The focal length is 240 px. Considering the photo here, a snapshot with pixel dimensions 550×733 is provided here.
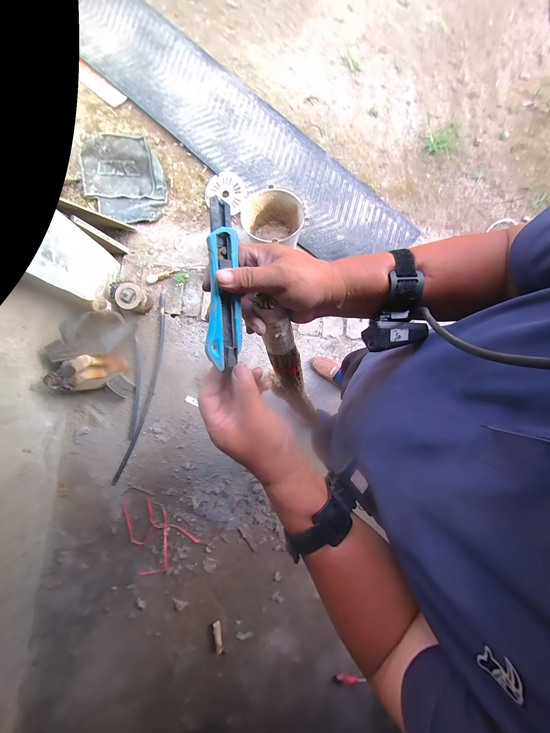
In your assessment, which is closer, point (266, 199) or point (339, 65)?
point (266, 199)

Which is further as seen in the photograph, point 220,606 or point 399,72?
point 399,72

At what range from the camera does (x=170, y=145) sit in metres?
1.370

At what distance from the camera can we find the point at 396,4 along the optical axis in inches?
55.66

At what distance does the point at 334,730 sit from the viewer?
111.4cm

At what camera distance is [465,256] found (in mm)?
250

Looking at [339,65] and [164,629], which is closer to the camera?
[164,629]

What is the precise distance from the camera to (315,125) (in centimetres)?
141.6

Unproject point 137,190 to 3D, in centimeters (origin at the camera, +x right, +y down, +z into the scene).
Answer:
(-75.8, -97.0, 134.3)

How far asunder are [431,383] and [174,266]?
1.363 metres

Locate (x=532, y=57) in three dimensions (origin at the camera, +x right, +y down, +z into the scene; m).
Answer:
(1.337, -1.601, 1.263)

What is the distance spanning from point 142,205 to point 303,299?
60.43 inches

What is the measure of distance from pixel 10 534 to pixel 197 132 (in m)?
2.123

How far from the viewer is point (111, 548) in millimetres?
1154

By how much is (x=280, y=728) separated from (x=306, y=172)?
2.779 meters

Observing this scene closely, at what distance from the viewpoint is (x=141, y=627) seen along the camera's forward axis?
114.4cm

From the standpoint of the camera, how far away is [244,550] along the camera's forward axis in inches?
48.10

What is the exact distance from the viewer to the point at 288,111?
1.412 meters

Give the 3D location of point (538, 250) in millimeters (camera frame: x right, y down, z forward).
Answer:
(234, -104, 217)

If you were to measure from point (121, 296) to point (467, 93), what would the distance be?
2.257 meters

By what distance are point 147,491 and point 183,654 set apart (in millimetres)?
749
